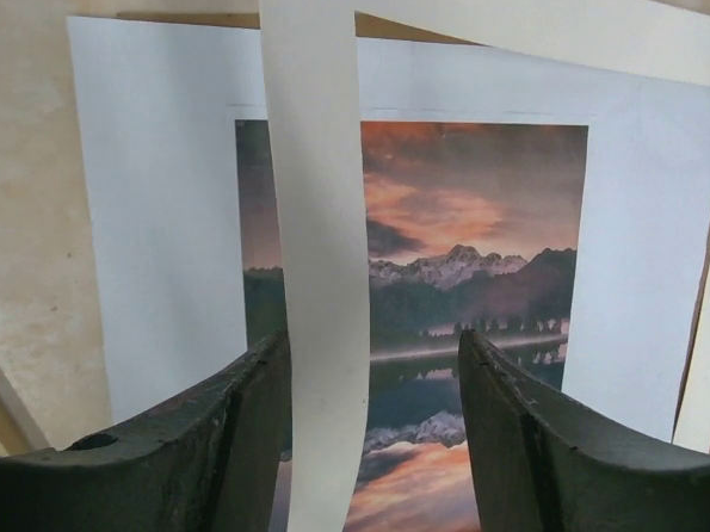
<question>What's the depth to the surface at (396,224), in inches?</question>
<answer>About 11.3 in.</answer>
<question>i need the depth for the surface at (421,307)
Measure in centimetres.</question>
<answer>About 30.1 cm.</answer>
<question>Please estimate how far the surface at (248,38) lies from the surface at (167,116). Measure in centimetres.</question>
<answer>About 5.4 cm.</answer>
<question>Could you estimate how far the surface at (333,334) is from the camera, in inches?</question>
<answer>About 11.5 in.</answer>
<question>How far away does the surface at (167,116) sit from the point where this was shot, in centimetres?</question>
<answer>About 25.3 cm.</answer>
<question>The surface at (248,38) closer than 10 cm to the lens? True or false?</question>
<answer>False.</answer>
